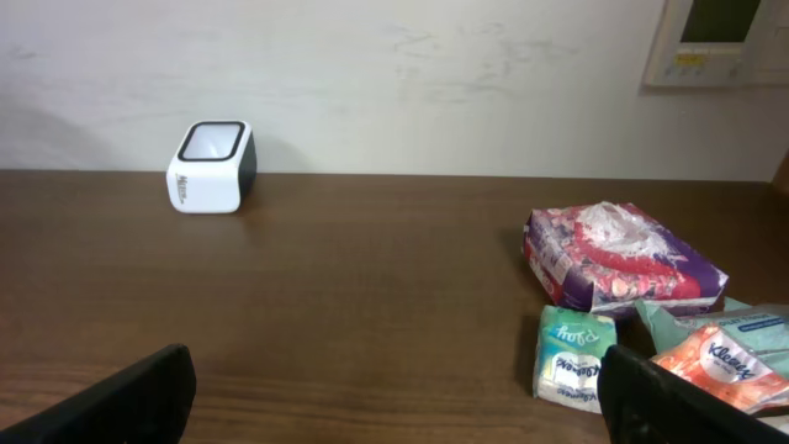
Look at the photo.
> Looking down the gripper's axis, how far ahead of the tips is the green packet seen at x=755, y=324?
Depth-wise, along the approach, the green packet seen at x=755, y=324 lies in front of the fingers by 151 mm.
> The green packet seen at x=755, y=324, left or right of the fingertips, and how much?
The side-to-side move that centers the gripper on the green packet seen at x=755, y=324 is 252 mm right.
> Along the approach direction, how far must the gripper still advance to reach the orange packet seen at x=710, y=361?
Looking down the gripper's axis, the fingertips are behind the orange packet seen at x=710, y=361 by 118 mm.
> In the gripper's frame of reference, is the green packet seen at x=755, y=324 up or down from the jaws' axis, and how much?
The TCP, moving up or down in gripper coordinates to center on the green packet seen at x=755, y=324, needs to go 109 mm down.
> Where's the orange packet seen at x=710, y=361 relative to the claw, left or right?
The lateral correction needed for the orange packet seen at x=710, y=361 is to the right.
